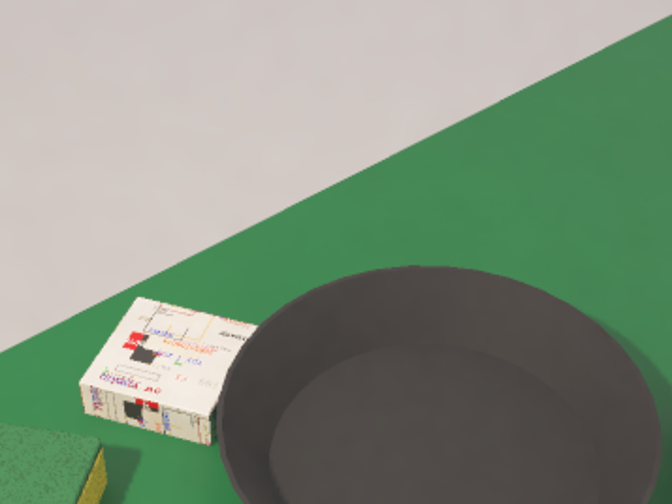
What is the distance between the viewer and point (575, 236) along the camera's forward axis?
0.86 m

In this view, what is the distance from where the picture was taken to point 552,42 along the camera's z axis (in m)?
2.54

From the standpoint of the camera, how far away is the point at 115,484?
69.2 cm

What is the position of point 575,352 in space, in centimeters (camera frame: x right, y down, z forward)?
(14.2, 6.0, 73.5)

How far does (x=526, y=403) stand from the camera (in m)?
0.73

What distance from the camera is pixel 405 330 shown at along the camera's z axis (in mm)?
770

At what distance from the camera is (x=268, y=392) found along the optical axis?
71.9 centimetres

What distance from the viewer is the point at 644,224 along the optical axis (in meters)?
0.87

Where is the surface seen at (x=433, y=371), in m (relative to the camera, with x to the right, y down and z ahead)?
(0.059, 0.072, 0.754)

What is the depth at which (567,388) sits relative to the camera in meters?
0.74
